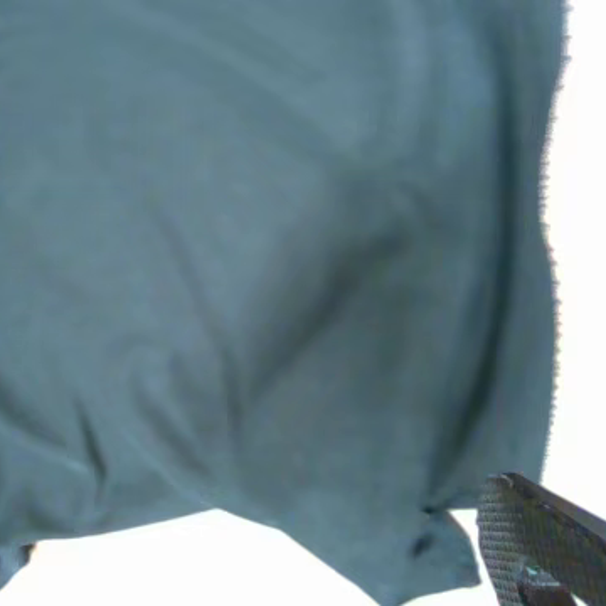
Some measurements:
For alignment with the dark fabric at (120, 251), is a left correction of the hand required? Yep.
fingertips to the dark fabric, forward component along the gripper's axis only? (in centimetres) 21.2
